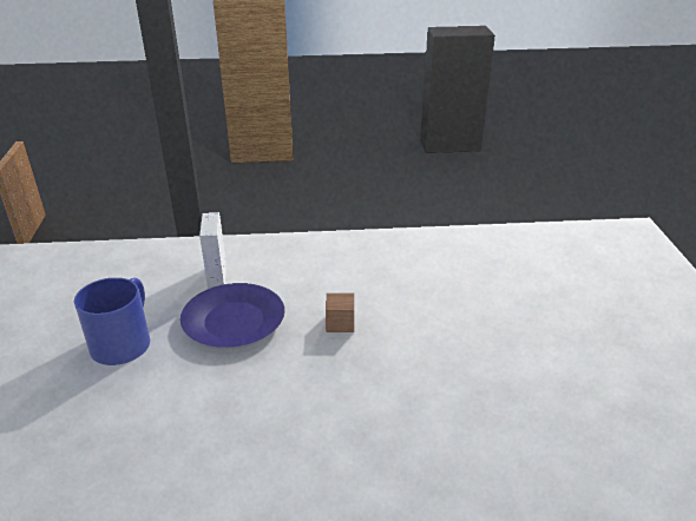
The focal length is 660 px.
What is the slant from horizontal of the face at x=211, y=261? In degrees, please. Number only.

90

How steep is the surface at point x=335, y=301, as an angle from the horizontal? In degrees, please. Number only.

0

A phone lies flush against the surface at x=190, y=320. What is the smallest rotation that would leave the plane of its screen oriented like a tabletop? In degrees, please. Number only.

20

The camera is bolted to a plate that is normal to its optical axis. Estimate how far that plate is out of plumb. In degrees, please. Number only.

34

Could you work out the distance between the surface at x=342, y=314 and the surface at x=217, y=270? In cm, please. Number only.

23.8

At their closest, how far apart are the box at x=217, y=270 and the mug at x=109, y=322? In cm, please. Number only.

10.5

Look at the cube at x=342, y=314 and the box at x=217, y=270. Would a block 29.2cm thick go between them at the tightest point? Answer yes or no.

No

